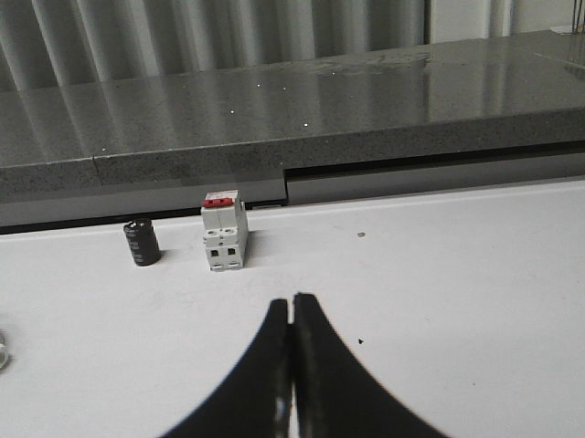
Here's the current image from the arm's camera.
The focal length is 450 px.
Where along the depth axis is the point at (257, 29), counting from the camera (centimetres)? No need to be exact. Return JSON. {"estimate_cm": 107}
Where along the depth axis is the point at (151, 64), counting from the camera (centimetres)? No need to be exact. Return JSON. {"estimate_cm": 110}
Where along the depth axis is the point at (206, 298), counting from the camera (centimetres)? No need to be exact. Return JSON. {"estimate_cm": 43}
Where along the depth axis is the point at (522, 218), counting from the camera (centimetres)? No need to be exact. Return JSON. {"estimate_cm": 50}
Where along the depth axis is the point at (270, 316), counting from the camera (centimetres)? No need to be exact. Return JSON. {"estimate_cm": 10}
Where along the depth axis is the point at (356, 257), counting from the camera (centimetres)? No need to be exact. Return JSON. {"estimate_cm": 47}
